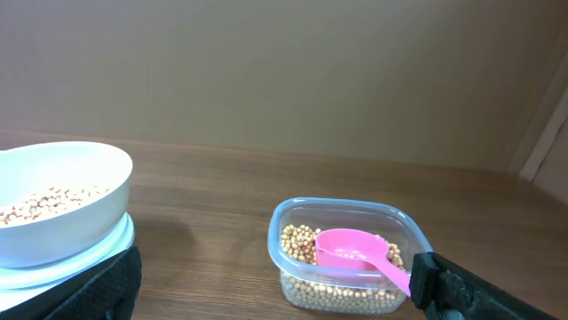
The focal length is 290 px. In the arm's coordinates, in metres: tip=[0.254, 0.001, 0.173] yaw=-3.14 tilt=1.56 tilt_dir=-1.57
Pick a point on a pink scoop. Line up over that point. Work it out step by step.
Pink scoop: pixel (350, 249)
Spot straight below the gripper: below the image
Gap right in the image: about 0.088 m
Gap up in the image: about 0.176 m
Image right, in the arm's axes = (cos(yaw), sin(yaw)) = (cos(-3.14), sin(-3.14)) = (-1.000, -0.002)
Image up, in the arm's axes = (-sin(yaw), cos(yaw)) = (0.002, -1.000)
Move = gap right * image right + gap up * image up = 0.088 * (-1.000, -0.002) + 0.176 * (0.002, -1.000) = (-0.088, -0.176) m
Goal = tip + move = (0.254, 0.001) + (-0.088, -0.176) = (0.166, -0.175) m
Distance to move = sqrt((-0.088)^2 + (-0.176)^2) = 0.197 m
Already lined up (within 0.02 m)? 0.197 >= 0.02, so no
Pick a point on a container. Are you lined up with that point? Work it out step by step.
Container: pixel (320, 288)
Spot straight below the gripper: below the image
Gap right in the image: about 0.048 m
Gap up in the image: about 0.117 m
Image right, in the arm's axes = (cos(yaw), sin(yaw)) = (cos(-3.14), sin(-3.14)) = (-1.000, -0.002)
Image up, in the arm's axes = (-sin(yaw), cos(yaw)) = (0.002, -1.000)
Move = gap right * image right + gap up * image up = 0.048 * (-1.000, -0.002) + 0.117 * (0.002, -1.000) = (-0.048, -0.117) m
Goal = tip + move = (0.254, 0.001) + (-0.048, -0.117) = (0.206, -0.116) m
Distance to move = sqrt((-0.048)^2 + (-0.117)^2) = 0.126 m
Lined up (within 0.02 m)? 0.126 >= 0.02, so no
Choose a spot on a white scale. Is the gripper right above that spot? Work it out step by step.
White scale: pixel (24, 281)
Spot straight below the gripper: below the image
Gap right in the image: about -0.214 m
Gap up in the image: about 0.107 m
Image right, in the arm's axes = (cos(yaw), sin(yaw)) = (cos(-3.14), sin(-3.14)) = (-1.000, -0.002)
Image up, in the arm's axes = (-sin(yaw), cos(yaw)) = (0.002, -1.000)
Move = gap right * image right + gap up * image up = -0.214 * (-1.000, -0.002) + 0.107 * (0.002, -1.000) = (0.214, -0.107) m
Goal = tip + move = (0.254, 0.001) + (0.214, -0.107) = (0.468, -0.106) m
Distance to move = sqrt(0.214^2 + (-0.107)^2) = 0.239 m
Lined up (within 0.02 m)? 0.239 >= 0.02, so no
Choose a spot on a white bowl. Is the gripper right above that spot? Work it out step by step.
White bowl: pixel (42, 165)
Spot straight below the gripper: below the image
Gap right in the image: about -0.284 m
Gap up in the image: about 0.235 m
Image right, in the arm's axes = (cos(yaw), sin(yaw)) = (cos(-3.14), sin(-3.14)) = (-1.000, -0.002)
Image up, in the arm's axes = (-sin(yaw), cos(yaw)) = (0.002, -1.000)
Move = gap right * image right + gap up * image up = -0.284 * (-1.000, -0.002) + 0.235 * (0.002, -1.000) = (0.284, -0.234) m
Goal = tip + move = (0.254, 0.001) + (0.284, -0.234) = (0.538, -0.233) m
Distance to move = sqrt(0.284^2 + (-0.234)^2) = 0.368 m
Lined up (within 0.02 m)? 0.368 >= 0.02, so no
